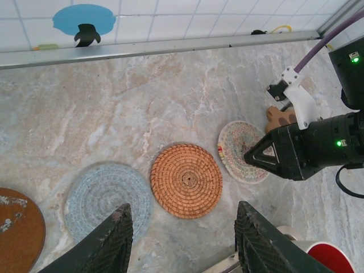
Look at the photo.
Tell me the distance from the viewpoint to point (182, 54). Report lengths in cm. Round it. Number only.
Answer:
41
Depth of point (81, 224) from the viewer? Report lengths in cm. Round it. Number only.
Answer:
26
Who is nearer to the camera, the orange coaster at pixel (186, 180) or point (152, 65)?
Answer:
orange coaster at pixel (186, 180)
Where along the depth axis is the tiled back wall at pixel (170, 22), counting from the camera? Report lengths in cm. Round it. Number only.
Answer:
41
